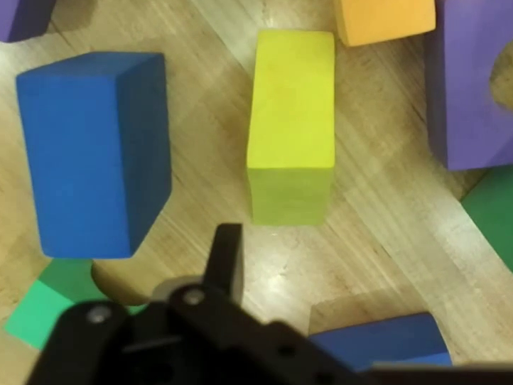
Could you tell me the width of the yellow block at pixel x=290, y=132, in inches?
A gripper closing on the yellow block at pixel x=290, y=132 needs an opening of about 1.4 in.

Report the longest visible dimension of the yellow block at pixel x=290, y=132. Use inches.
Along its longest axis, the yellow block at pixel x=290, y=132 measures 3.9 in.

